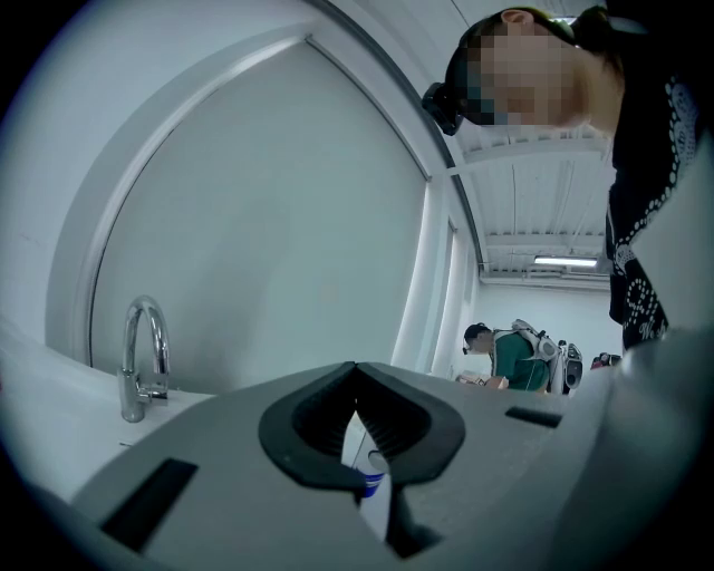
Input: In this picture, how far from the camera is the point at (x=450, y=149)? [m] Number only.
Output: 1.22
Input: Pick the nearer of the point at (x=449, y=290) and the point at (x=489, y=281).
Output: point at (x=449, y=290)
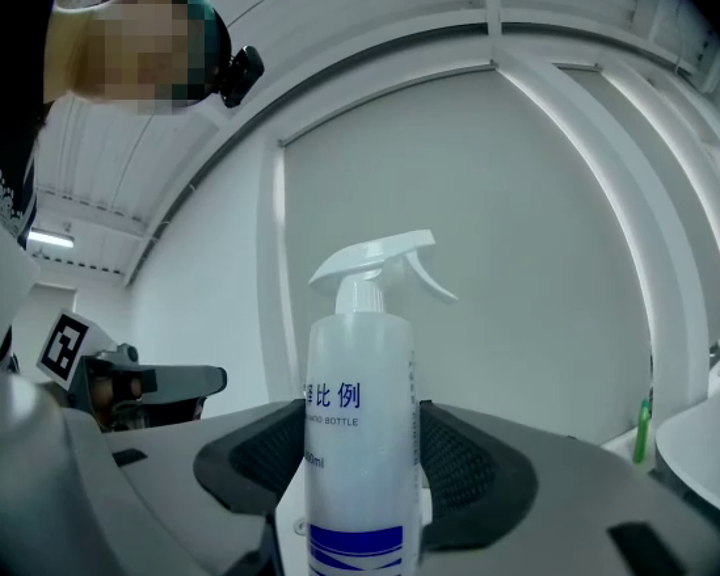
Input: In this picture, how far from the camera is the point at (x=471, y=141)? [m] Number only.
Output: 0.77
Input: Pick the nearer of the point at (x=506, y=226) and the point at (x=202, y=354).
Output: point at (x=506, y=226)
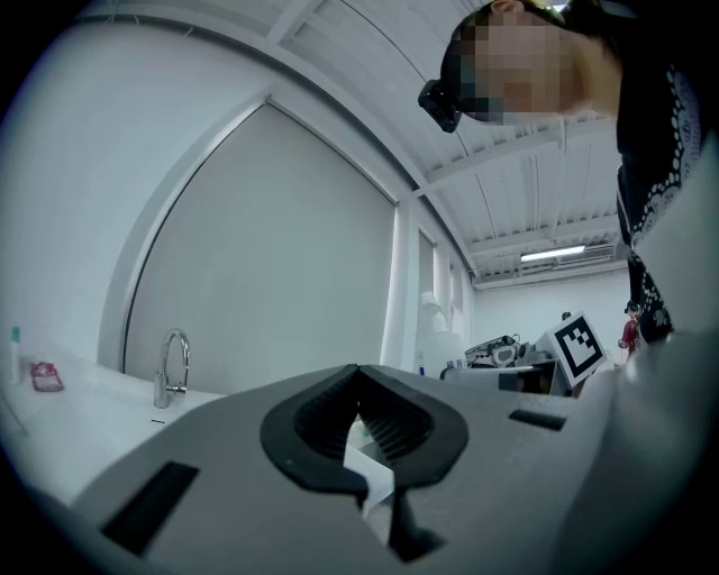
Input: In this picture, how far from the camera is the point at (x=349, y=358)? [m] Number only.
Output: 1.14
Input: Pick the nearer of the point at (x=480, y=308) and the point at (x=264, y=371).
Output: point at (x=264, y=371)
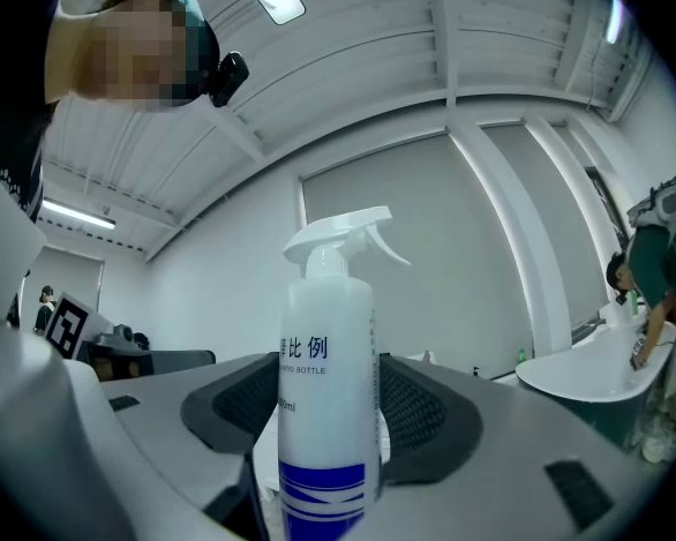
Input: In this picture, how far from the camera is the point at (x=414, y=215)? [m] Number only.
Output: 1.30
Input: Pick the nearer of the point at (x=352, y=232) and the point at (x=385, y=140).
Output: point at (x=352, y=232)
